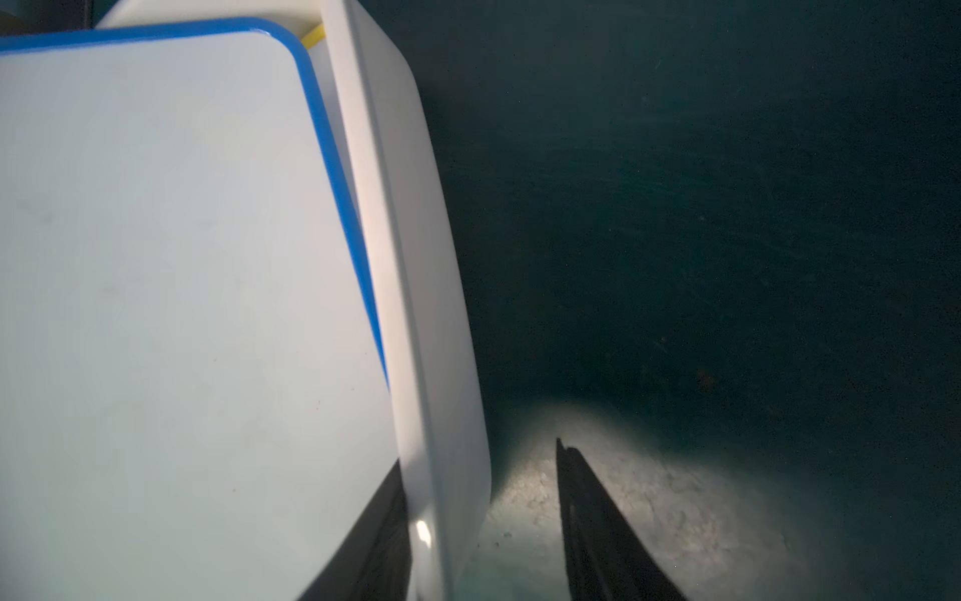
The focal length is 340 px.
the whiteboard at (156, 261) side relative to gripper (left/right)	Left.
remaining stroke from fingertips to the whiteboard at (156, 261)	6.3 cm.
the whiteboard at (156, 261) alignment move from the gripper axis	Left: 13.2 cm; up: 3.5 cm.
